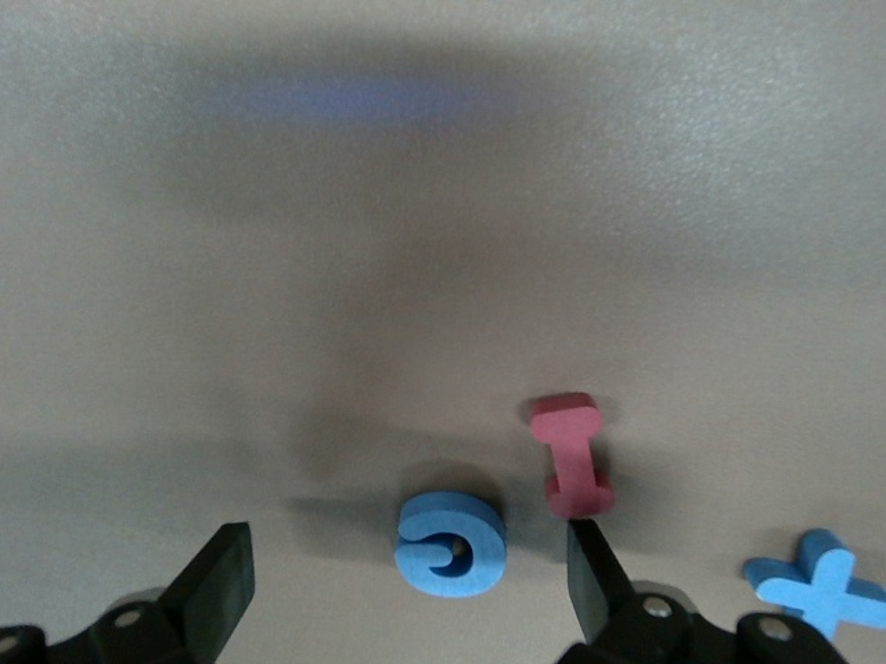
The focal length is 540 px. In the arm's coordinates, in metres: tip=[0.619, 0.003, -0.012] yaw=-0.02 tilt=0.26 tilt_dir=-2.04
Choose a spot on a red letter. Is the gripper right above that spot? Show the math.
Red letter: at (571, 466)
Spot straight below the gripper: (411, 529)
Error right in the picture ≈ 0.043 m
Error up in the picture ≈ 0.035 m
Picture right, in the arm's axes = (cos(yaw), sin(yaw)) = (cos(-0.02), sin(-0.02)) = (1.000, -0.020)
Picture up, in the arm's axes = (-sin(yaw), cos(yaw)) = (0.020, 1.000)
Move = error right × picture right + error up × picture up = 0.043 × (1.000, -0.020) + 0.035 × (0.020, 1.000) = (0.044, 0.034) m
New position = tip + move = (0.619, 0.003) + (0.044, 0.034) = (0.663, 0.037) m
Distance to move = √(0.044² + 0.034²) = 0.056 m
Lined up (within 0.02 m)? 0.056 ≥ 0.02, so no
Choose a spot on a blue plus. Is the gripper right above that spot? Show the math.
Blue plus: at (817, 588)
Spot straight below the gripper: (411, 529)
Error right in the picture ≈ 0.110 m
Error up in the picture ≈ 0.001 m
Picture right, in the arm's axes = (cos(yaw), sin(yaw)) = (cos(-0.02), sin(-0.02)) = (1.000, -0.020)
Picture up, in the arm's axes = (-sin(yaw), cos(yaw)) = (0.020, 1.000)
Move = error right × picture right + error up × picture up = 0.110 × (1.000, -0.020) + 0.001 × (0.020, 1.000) = (0.110, -0.001) m
New position = tip + move = (0.619, 0.003) + (0.110, -0.001) = (0.729, 0.002) m
Distance to move = √(0.110² + (-0.001)²) = 0.110 m
Lined up (within 0.02 m)? 0.110 ≥ 0.02, so no
